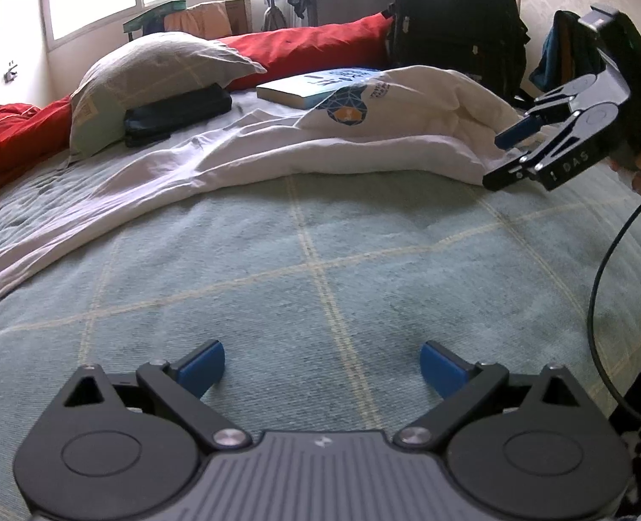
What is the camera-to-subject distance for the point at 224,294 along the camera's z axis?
7.27 inches

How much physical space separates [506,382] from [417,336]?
0.079m

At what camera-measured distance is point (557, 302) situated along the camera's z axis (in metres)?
0.165

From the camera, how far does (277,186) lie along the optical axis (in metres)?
0.278

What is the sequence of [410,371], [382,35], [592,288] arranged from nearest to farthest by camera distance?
[410,371]
[592,288]
[382,35]

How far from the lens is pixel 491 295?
17.3 cm

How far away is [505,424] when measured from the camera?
0.055 metres

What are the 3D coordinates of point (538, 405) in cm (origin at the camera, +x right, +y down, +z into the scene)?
(5.4, 3.5, 5.8)

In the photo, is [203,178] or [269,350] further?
[203,178]

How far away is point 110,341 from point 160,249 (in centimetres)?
8.7

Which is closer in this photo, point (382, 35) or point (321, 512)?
point (321, 512)

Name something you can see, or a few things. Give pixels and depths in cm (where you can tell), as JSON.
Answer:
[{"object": "black backpack", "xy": [453, 34], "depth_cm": 54.7}, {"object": "green checked bedspread", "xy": [326, 246], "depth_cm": 21.2}, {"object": "black cable", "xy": [596, 284]}]

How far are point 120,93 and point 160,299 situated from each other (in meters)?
0.556

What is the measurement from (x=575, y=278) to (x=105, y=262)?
0.366 m

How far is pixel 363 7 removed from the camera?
4.700 ft

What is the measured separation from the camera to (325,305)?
17.5cm

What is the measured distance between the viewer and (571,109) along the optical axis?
17.3cm

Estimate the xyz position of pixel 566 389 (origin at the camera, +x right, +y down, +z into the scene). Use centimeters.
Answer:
(7.0, 3.6, 6.4)
